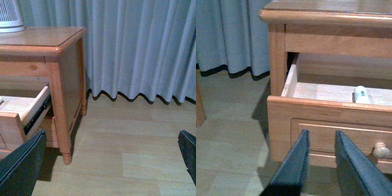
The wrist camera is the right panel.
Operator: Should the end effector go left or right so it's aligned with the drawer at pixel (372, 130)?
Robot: right
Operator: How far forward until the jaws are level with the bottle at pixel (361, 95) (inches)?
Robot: approx. 13.4 in
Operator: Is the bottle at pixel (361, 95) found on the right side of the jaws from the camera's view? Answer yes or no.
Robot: yes
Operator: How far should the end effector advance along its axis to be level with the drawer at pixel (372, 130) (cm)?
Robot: approx. 18.8 cm
